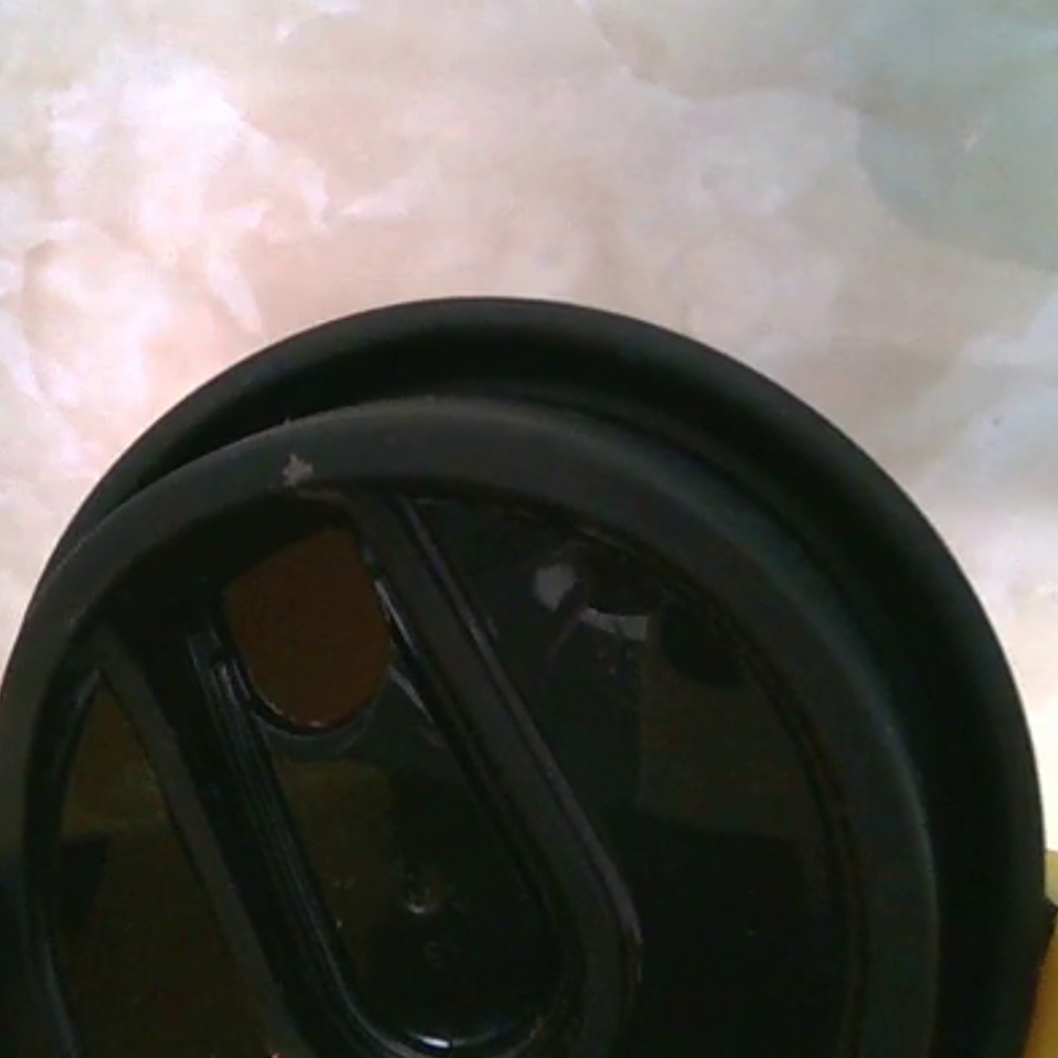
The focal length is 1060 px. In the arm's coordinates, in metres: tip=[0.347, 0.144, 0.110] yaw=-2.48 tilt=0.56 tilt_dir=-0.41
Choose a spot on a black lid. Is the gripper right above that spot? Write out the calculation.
Black lid: pixel (515, 747)
Where the gripper would land: (494, 904)
Gap right in the image ~ 0.007 m
Gap up in the image ~ 0.017 m
Image right, in the arm's axes = (cos(yaw), sin(yaw)) = (cos(-2.48), sin(-2.48)) = (-0.789, -0.614)
Image up, in the arm's axes = (-sin(yaw), cos(yaw)) = (0.614, -0.789)
Move = gap right * image right + gap up * image up = 0.007 * (-0.789, -0.614) + 0.017 * (0.614, -0.789) = (0.005, -0.018) m
New position = tip + move = (0.347, 0.144) + (0.005, -0.018) = (0.352, 0.126) m
Length of the move = sqrt(0.005**2 + (-0.018)**2) = 0.019 m
Lined up (within 0.02 m)? 0.019 < 0.02, so yes
